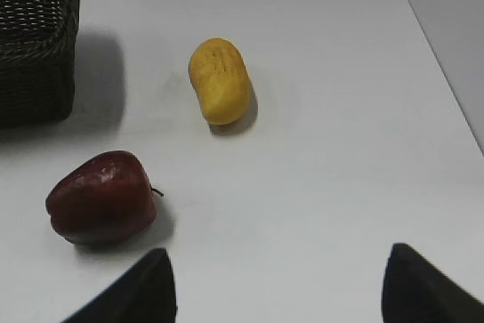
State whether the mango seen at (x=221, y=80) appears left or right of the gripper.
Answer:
left
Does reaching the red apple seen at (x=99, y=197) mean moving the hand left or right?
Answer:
left
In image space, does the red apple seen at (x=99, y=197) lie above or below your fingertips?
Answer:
above
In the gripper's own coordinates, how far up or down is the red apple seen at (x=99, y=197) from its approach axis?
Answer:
down 7.7 cm
